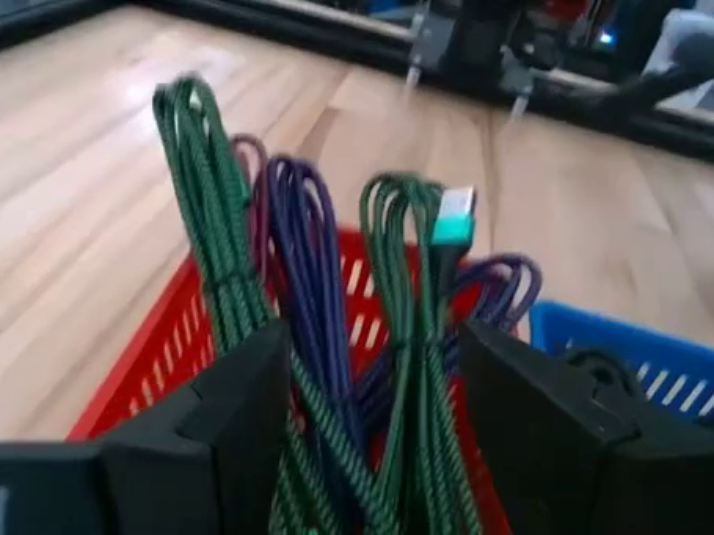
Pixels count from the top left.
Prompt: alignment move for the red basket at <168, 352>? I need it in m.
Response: 0.060 metres left, 0.025 metres down

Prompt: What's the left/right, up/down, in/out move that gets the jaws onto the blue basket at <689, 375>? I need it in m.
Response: 0.119 metres right, 0.047 metres down, 0.060 metres forward

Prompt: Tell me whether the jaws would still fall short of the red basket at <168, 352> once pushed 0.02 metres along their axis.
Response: Yes

